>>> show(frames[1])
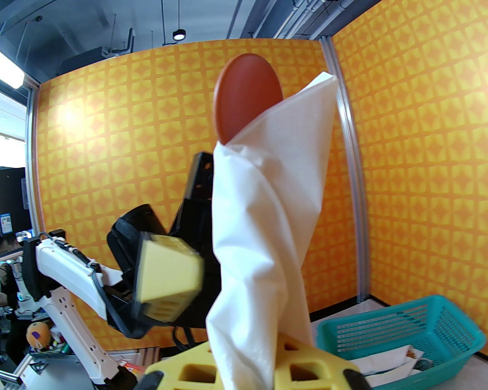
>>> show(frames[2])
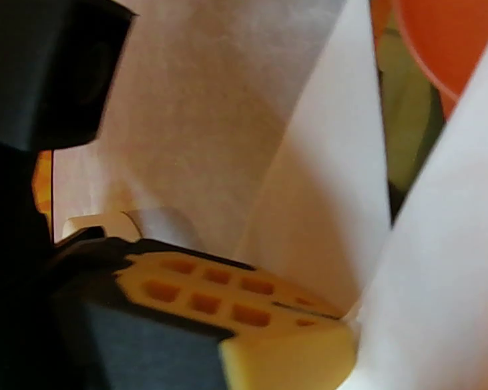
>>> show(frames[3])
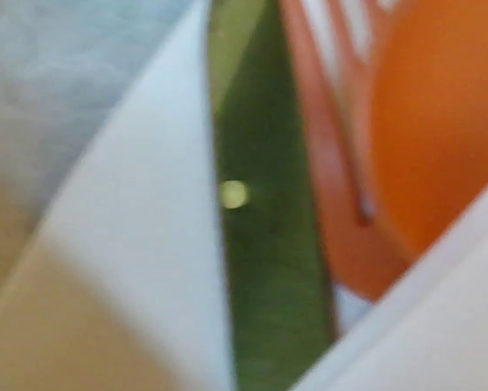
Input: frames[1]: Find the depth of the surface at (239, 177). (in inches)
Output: 3.2 inches
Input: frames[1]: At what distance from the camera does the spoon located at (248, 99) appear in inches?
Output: 3.5 inches
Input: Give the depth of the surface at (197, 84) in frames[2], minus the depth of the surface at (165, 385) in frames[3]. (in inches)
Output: 3.6 inches
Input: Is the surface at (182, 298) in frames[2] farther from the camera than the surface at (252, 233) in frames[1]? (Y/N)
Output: Y
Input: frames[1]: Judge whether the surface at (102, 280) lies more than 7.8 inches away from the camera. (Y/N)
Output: Y
